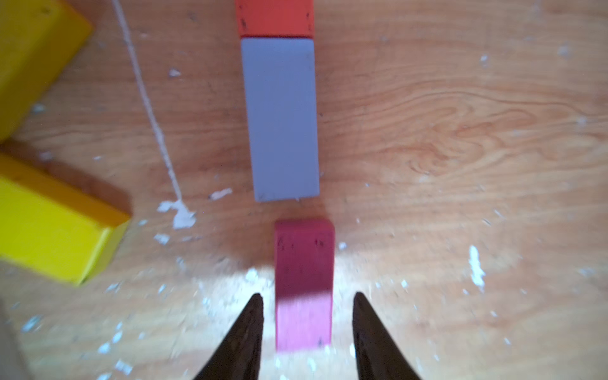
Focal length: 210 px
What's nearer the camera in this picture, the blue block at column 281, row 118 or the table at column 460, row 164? The blue block is closer.
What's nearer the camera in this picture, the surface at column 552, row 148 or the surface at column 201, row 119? The surface at column 201, row 119 is closer.
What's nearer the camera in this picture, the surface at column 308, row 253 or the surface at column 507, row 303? The surface at column 308, row 253 is closer.
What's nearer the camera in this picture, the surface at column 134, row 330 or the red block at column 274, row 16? The red block at column 274, row 16 is closer.
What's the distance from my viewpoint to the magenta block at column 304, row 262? The magenta block at column 304, row 262 sits about 9.7 centimetres away.
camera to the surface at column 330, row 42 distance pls About 9.7 centimetres from the camera.
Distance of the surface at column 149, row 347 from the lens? I'd estimate 10.8 centimetres.
